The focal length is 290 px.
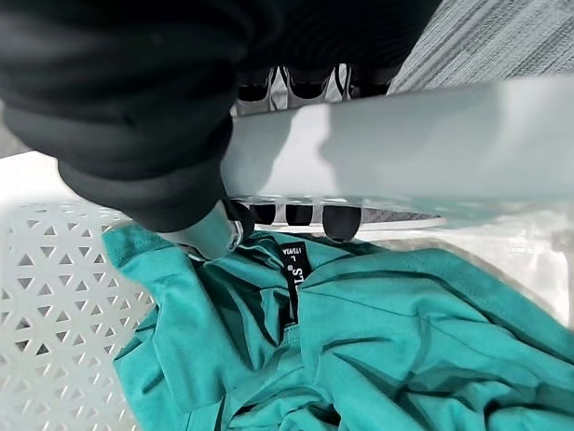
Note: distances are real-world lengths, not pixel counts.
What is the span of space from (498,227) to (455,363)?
79 millimetres

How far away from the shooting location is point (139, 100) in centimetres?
4.5

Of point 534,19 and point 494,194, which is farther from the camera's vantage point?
point 534,19

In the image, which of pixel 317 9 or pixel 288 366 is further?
pixel 288 366

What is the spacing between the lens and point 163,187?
0.062m

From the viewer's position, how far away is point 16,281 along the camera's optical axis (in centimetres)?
15.2

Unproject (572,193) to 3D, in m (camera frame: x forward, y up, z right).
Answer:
(0.067, 0.005, 0.062)

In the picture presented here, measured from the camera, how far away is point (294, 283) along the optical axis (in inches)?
8.49

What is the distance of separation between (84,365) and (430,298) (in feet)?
0.763

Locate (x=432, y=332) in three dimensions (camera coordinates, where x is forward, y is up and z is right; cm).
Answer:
(16.5, -6.4, 8.0)

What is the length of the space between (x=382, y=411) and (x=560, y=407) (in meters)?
0.084

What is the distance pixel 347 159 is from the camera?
80 mm

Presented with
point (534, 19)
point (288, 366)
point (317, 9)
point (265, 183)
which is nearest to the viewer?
point (317, 9)

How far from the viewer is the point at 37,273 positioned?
0.161 meters

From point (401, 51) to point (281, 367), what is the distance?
19.8 centimetres

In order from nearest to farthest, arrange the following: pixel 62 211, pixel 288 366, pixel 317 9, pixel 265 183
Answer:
pixel 317 9, pixel 265 183, pixel 62 211, pixel 288 366

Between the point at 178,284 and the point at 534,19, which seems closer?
the point at 178,284

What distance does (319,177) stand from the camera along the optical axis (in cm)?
8.4

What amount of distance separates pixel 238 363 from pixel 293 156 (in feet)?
0.554

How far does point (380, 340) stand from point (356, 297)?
27mm

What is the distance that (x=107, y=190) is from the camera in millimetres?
59

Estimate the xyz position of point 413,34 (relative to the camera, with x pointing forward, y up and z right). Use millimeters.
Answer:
(65, 38, 26)

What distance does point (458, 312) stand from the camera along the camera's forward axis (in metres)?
0.166
